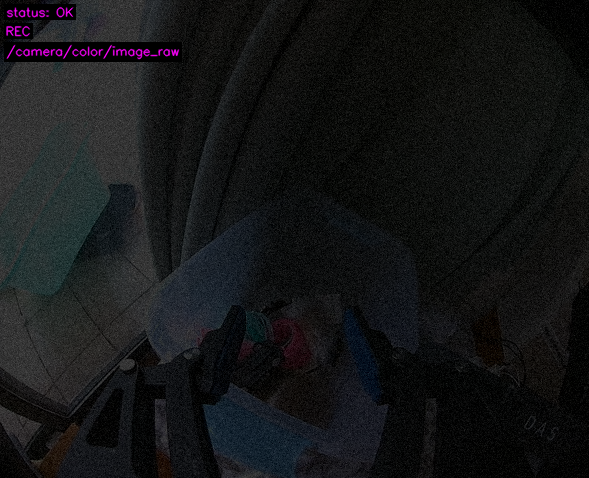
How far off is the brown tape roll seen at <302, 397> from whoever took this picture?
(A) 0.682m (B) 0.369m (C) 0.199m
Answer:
C
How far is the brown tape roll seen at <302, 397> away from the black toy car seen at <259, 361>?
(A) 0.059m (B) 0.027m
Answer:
A
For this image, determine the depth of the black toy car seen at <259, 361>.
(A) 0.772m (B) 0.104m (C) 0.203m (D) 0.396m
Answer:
C
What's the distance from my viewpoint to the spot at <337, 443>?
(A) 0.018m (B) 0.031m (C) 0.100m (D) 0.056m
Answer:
C
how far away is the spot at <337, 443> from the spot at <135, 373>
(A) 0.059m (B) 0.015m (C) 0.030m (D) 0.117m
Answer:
D
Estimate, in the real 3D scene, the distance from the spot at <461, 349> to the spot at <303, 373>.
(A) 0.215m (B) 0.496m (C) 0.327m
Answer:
B
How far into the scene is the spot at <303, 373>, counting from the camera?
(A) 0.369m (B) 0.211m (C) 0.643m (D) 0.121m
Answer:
B
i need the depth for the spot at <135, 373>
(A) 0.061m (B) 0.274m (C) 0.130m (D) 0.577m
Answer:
A
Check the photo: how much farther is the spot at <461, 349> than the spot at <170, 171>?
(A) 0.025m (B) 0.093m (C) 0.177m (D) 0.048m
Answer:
C
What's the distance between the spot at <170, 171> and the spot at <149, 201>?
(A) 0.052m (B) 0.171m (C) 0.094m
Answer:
A
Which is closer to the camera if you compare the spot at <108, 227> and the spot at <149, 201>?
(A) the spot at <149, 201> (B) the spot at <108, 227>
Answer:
A
